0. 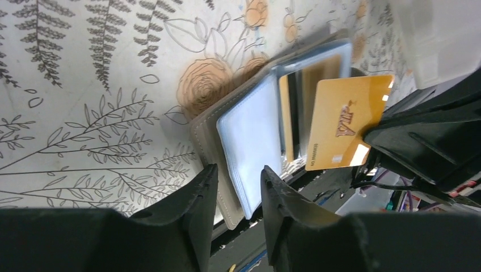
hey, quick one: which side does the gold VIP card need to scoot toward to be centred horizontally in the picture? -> Left.
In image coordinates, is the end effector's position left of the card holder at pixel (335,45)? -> Yes.
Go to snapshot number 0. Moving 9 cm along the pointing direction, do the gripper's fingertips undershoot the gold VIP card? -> No.
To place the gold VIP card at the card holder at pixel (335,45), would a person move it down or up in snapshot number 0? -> Up.
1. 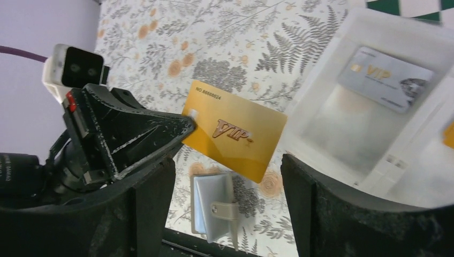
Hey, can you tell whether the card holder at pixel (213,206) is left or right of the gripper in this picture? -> Left.
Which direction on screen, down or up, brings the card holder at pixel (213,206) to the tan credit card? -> Up.
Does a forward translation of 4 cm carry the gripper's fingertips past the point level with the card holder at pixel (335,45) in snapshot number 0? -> No.
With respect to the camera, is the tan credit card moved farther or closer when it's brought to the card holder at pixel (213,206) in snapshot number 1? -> Farther.
